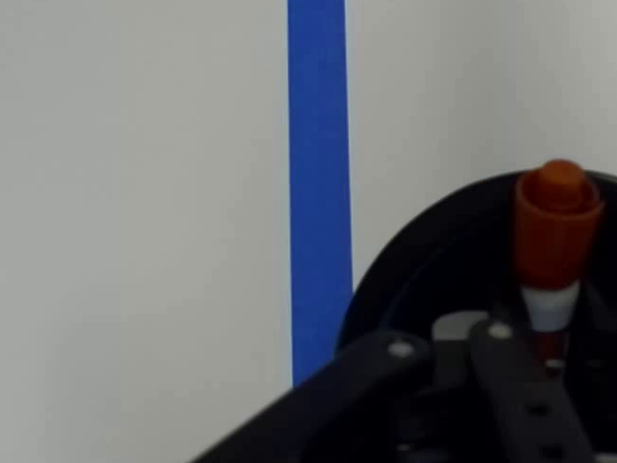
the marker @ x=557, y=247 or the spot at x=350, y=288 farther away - the spot at x=350, y=288
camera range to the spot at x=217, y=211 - 11.2 inches
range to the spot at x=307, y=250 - 10.7 inches
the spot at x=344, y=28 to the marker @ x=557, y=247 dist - 6.9 inches
